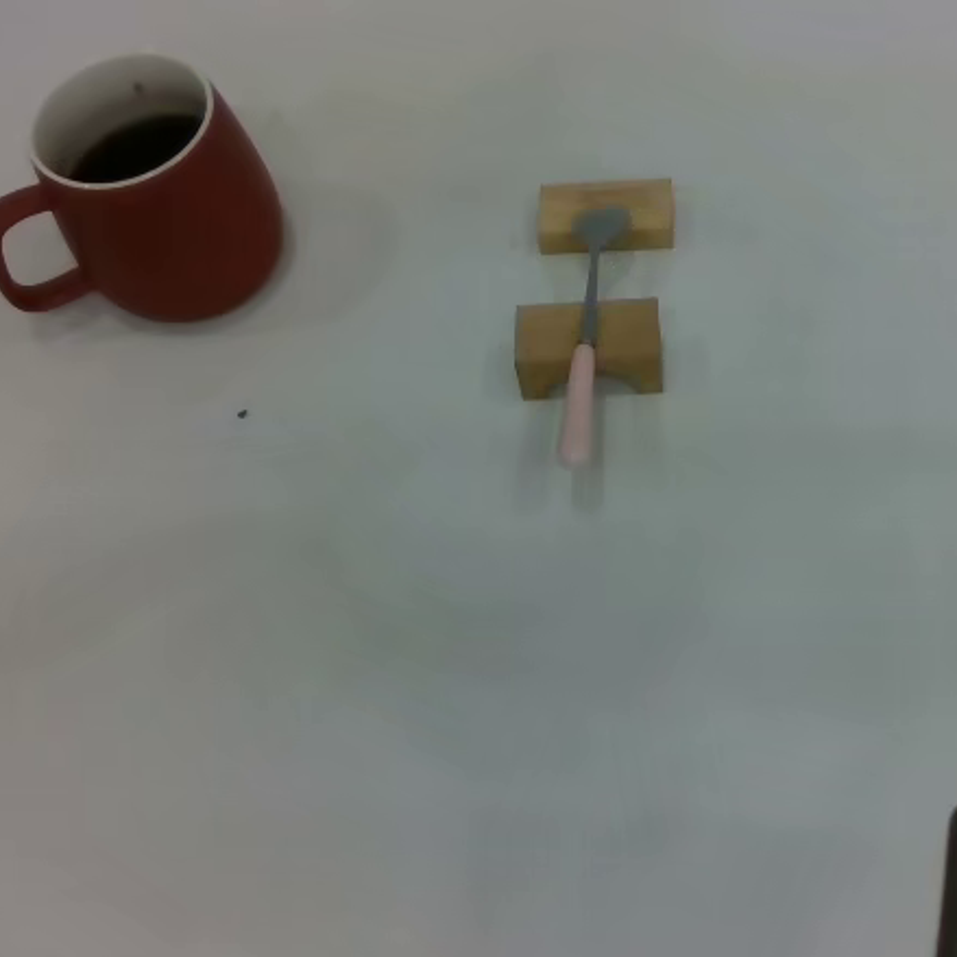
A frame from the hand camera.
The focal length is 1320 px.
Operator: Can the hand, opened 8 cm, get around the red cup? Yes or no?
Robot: No.
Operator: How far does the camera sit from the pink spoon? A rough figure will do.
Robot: ~55 cm.
